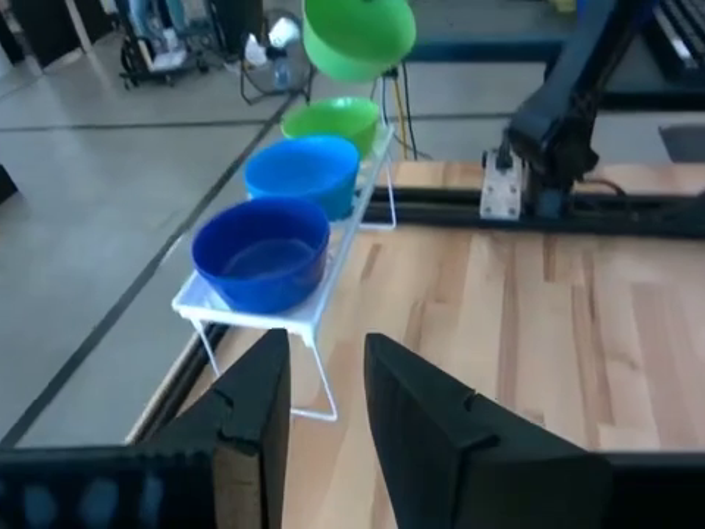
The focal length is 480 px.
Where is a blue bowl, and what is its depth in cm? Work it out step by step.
Location: (262, 241)
Endpoints: (193, 254), (325, 254)
Span in the image = 325 - 193 = 132 px
True span ≈ 11.3 cm
Distance = focal length × true span / span in the image = 480 × 11.3 / 132 = 41.1 cm
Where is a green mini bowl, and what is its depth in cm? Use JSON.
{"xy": [344, 116], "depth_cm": 58.9}
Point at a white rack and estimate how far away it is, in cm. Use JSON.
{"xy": [200, 306], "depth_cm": 41.2}
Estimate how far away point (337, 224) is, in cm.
48.0
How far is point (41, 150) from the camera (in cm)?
364.8
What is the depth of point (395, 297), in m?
0.59
